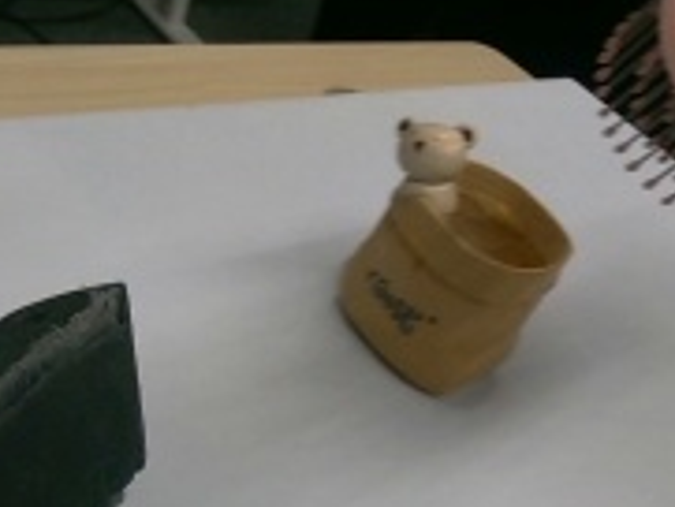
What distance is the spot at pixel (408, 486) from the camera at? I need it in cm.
31.2 centimeters
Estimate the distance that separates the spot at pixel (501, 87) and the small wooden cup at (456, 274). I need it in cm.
38.0 centimeters
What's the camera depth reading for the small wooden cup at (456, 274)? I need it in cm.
31.6 centimeters
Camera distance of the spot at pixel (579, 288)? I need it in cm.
46.3 centimeters
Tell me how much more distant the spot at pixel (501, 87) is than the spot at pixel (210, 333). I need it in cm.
31.3 centimeters
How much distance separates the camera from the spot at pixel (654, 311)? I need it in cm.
47.1 centimeters
